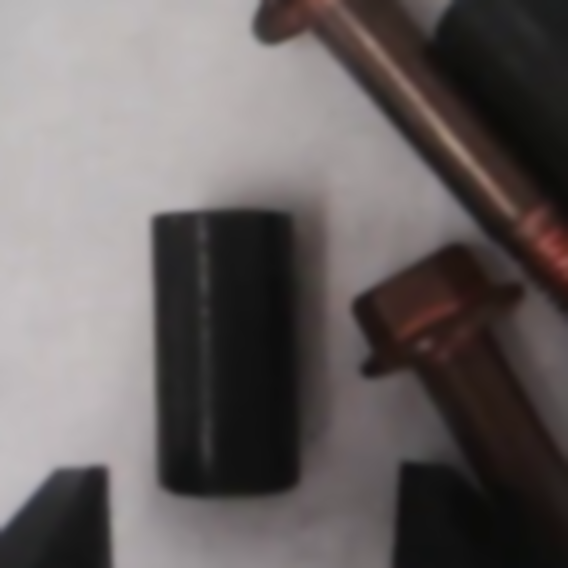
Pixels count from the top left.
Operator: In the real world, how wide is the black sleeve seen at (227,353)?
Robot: Measured across, the black sleeve seen at (227,353) comes to 17 mm.
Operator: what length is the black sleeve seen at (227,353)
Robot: The actual length of the black sleeve seen at (227,353) is close to 33 mm.
